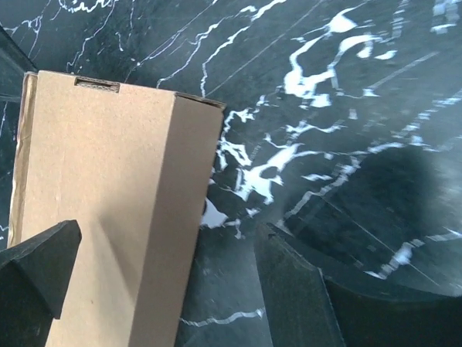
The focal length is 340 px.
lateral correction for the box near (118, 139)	0.8 in to the left
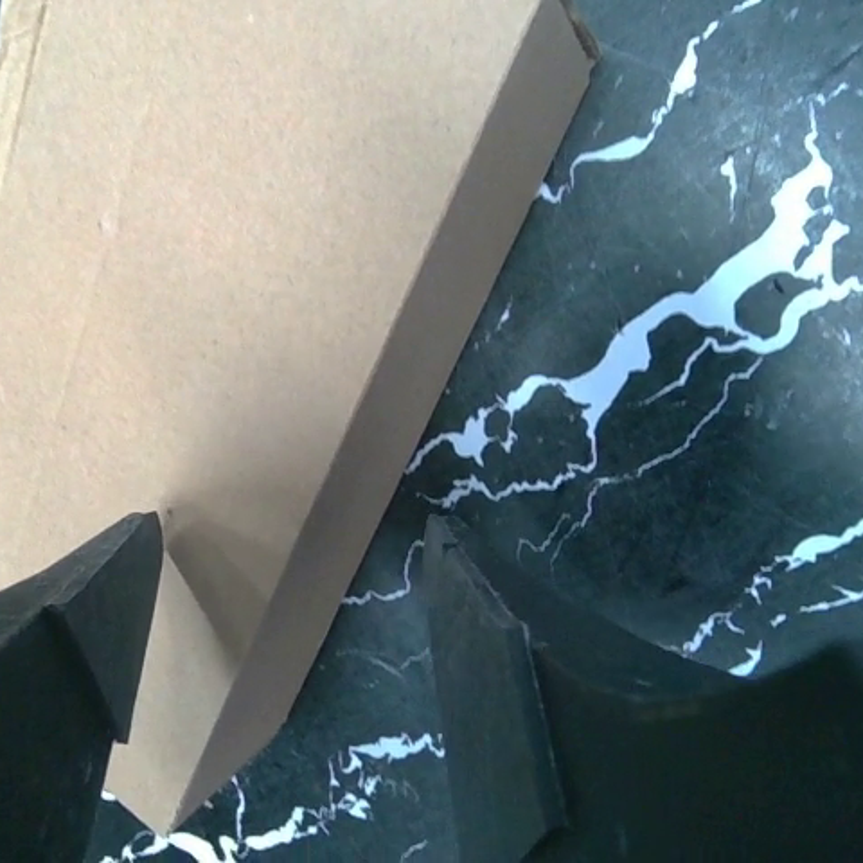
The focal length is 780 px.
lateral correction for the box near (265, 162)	0.1 in to the left
